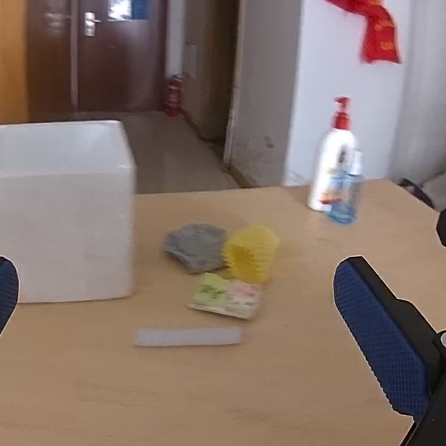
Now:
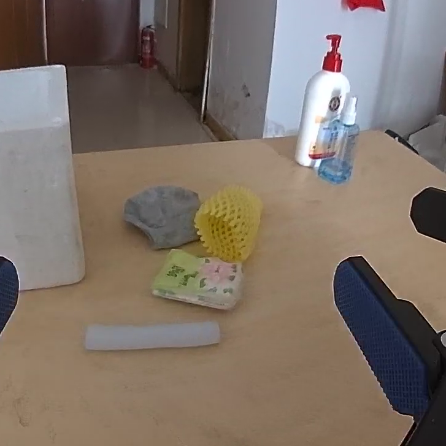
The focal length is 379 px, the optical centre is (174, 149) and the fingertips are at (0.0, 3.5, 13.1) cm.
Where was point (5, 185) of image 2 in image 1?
[80, 215]
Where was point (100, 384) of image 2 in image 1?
[147, 370]
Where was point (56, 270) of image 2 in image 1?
[111, 286]
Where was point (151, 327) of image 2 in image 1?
[187, 330]
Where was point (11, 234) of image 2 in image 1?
[81, 253]
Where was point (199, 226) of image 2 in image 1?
[227, 254]
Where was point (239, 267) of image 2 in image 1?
[258, 287]
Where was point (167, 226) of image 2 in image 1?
[200, 255]
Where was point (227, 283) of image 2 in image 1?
[248, 298]
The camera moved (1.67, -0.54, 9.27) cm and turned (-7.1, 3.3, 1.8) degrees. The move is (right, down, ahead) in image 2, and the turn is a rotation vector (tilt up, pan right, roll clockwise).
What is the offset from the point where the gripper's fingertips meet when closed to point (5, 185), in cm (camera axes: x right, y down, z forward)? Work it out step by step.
In image 1: (80, 215)
Lens distortion: too large to triangulate
Depth by eye ≈ 26.1 cm
Right of the camera ≈ -12.6 cm
Down from the camera ≈ 2.7 cm
Offset = (right, down, depth) − fingertips = (-12.6, 2.7, 26.1) − (0.0, 3.5, 13.1) = (-12.6, -0.8, 13.0) cm
Would closing now pinch that exact spot? no
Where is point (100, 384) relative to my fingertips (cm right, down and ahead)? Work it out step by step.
In image 1: (147, 370)
Lens distortion: large, but it has little effect on this depth
Corrected for the turn = (147, 370) rotated by (7.1, -3.3, -1.8) degrees = (133, 313)
Parallax in y = 313 − 384 = -71 px
Pixels from centre = 313 − 149 = 164 px
Depth = (focal length × move down − pixels from centre × move ahead) / parallax = (379 × (-0.54) − 164 × 9.27) / (-71) = (-204.66 − 1520.28) / (-71) = -1724.94 / (-71) = 24.3 cm
Right of the camera ≈ -5.6 cm
Down from the camera ≈ 17.8 cm
Offset = (right, down, depth) − fingertips = (-5.6, 17.8, 24.3) − (0.0, 3.5, 13.1) = (-5.6, 14.3, 11.2) cm
Would closing now pinch that exact spot? no
